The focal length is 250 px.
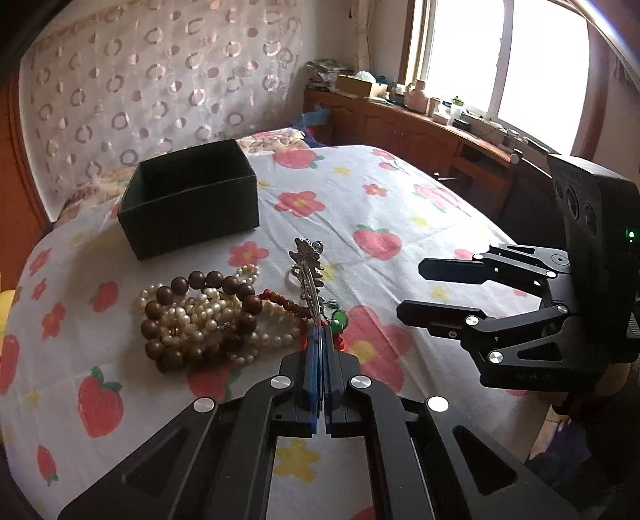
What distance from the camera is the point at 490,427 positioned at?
0.371 feet

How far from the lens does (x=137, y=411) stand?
105 millimetres

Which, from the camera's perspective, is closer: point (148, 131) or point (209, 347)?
point (209, 347)

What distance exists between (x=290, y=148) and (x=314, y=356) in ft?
3.943

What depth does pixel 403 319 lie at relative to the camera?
0.146 meters

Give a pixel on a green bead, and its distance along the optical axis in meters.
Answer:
[340,318], 0.156 meters

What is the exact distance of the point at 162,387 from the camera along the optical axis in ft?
0.395

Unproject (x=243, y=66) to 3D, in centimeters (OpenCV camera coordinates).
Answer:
(-59.6, -161.1, 135.5)

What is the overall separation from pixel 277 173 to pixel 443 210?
23.3 centimetres

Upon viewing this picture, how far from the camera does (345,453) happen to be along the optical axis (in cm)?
10.9

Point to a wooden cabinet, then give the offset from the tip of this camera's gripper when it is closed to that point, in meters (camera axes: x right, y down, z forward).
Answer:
(400, 124), offset (0.491, -0.939, 1.124)

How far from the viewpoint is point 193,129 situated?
1526 millimetres

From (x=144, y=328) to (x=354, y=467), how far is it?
151 millimetres

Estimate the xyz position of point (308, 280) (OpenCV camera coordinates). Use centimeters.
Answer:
(-0.7, 0.5, 14.6)

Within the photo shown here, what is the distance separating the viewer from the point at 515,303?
192mm

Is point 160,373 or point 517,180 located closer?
point 160,373

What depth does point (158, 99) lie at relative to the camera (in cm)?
117.6

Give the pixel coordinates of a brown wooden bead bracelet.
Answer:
(160,304)

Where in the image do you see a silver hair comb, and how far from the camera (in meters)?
[308,272], 0.146 meters

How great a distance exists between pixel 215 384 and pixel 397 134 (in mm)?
1588

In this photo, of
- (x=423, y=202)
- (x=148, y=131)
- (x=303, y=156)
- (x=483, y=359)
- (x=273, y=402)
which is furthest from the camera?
(x=148, y=131)
